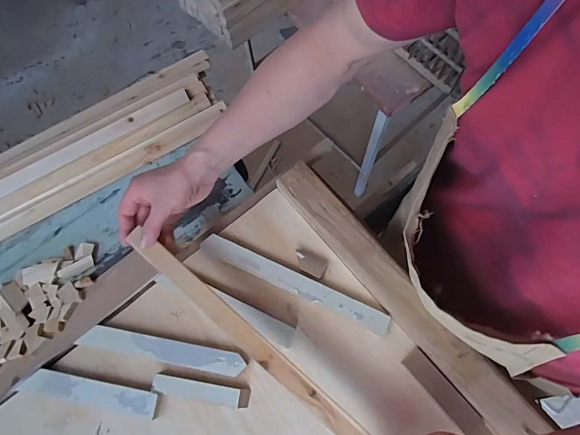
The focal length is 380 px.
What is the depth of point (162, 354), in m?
0.522
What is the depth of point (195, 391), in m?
0.498
